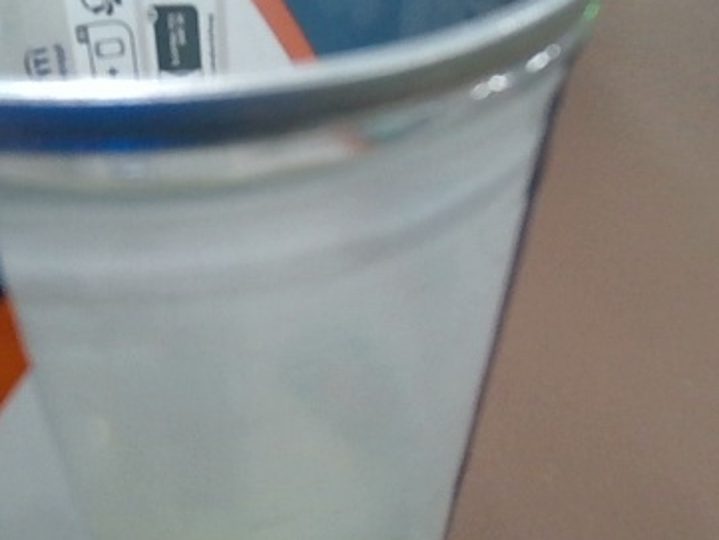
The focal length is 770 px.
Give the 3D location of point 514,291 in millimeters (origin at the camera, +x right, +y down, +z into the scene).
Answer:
(65, 10, 335)

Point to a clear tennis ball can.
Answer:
(226,313)

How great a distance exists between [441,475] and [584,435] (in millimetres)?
185

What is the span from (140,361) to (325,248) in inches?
0.80

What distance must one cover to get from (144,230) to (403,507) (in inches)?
2.12

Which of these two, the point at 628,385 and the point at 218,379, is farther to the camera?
the point at 628,385

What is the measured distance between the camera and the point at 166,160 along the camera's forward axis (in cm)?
6.2

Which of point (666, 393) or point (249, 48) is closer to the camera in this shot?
point (249, 48)

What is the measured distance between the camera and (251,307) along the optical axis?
0.233ft

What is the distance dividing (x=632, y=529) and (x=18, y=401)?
22.8 centimetres

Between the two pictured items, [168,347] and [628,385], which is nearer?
[168,347]

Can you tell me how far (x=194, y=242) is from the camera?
66mm

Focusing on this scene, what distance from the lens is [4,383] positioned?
0.071 metres

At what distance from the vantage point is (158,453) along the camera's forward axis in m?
0.076

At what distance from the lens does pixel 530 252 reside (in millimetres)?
356

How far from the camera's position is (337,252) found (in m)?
0.072

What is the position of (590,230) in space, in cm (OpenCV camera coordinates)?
(10.5, -1.8, 37.0)

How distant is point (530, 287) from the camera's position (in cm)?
33.8
